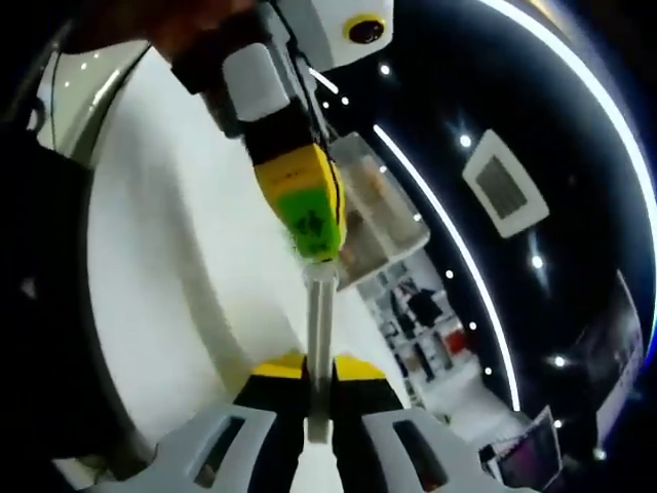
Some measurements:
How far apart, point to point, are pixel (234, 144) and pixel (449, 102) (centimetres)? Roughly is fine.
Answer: Looks like 290 centimetres.
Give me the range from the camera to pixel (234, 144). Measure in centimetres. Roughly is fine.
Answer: It's about 36 centimetres away.
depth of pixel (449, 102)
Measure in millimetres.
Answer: Estimated at 1905 millimetres.
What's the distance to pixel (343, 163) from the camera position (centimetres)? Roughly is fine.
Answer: I'd estimate 35 centimetres.
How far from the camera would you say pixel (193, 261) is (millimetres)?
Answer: 119 millimetres, roughly.
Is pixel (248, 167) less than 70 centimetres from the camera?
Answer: Yes
